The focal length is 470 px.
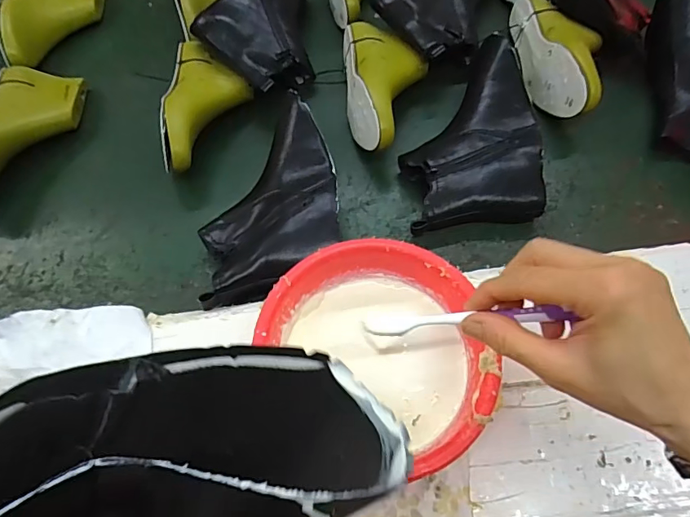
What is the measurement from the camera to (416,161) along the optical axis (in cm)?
54.8

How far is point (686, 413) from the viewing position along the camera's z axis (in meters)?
0.234

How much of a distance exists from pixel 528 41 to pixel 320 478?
0.633 m

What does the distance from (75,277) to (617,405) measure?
54.4cm

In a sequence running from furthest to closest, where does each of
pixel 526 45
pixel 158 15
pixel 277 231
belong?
1. pixel 158 15
2. pixel 526 45
3. pixel 277 231

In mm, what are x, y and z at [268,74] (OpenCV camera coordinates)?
(-99, -240, 612)

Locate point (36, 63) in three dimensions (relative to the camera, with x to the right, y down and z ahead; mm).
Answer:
(-466, -295, 710)

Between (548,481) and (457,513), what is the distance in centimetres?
8.2

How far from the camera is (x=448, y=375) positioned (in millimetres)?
401

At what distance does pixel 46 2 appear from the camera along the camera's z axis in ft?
2.345

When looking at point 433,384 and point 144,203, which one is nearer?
point 433,384

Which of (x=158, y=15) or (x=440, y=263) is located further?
(x=158, y=15)

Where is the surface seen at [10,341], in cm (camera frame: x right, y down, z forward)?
(-31.0, 7.7, 43.5)

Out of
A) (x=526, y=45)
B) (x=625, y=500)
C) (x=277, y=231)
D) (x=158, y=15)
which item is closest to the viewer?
(x=625, y=500)

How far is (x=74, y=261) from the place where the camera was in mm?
551

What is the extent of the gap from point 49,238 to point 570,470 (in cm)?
61.0

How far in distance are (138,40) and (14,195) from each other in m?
0.330

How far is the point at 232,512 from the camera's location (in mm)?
208

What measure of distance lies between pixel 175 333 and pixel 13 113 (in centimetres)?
38.4

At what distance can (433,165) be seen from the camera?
540 mm

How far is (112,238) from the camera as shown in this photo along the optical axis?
56.8cm

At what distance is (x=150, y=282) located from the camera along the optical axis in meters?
0.534

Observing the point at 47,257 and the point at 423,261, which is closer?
the point at 423,261
